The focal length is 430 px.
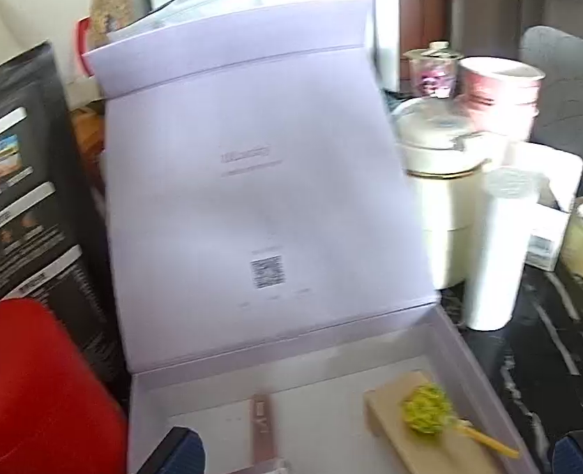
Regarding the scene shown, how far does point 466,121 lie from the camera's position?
30.4cm

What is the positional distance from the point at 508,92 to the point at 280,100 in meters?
0.222

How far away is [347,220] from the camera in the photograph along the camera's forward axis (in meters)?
0.295

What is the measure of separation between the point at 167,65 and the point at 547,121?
2.122 feet

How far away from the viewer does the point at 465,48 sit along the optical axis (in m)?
3.090

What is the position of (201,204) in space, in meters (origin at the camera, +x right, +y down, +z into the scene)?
(-0.064, -0.024, 0.300)

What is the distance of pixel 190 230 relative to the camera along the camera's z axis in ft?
0.969

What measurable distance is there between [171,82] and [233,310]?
7.60 inches

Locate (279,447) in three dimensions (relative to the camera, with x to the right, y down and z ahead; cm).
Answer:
(-1.2, 14.1, 26.7)

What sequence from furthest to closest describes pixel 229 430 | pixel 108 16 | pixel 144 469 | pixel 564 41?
pixel 564 41 > pixel 108 16 > pixel 229 430 > pixel 144 469

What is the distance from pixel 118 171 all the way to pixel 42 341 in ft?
0.518

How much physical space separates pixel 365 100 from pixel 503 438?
259 mm

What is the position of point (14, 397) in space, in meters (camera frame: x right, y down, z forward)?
(-0.135, 0.066, 0.161)

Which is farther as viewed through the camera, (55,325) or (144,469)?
(55,325)

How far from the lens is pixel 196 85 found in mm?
328

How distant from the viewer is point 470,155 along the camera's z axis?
29.5 cm

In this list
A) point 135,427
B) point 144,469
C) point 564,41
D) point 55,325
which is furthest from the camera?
point 564,41

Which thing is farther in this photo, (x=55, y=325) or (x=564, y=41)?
(x=564, y=41)

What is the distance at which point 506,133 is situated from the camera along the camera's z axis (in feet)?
1.259

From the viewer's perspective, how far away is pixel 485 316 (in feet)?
1.045

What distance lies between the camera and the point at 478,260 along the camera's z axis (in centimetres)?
29.8

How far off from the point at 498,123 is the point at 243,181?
259 millimetres
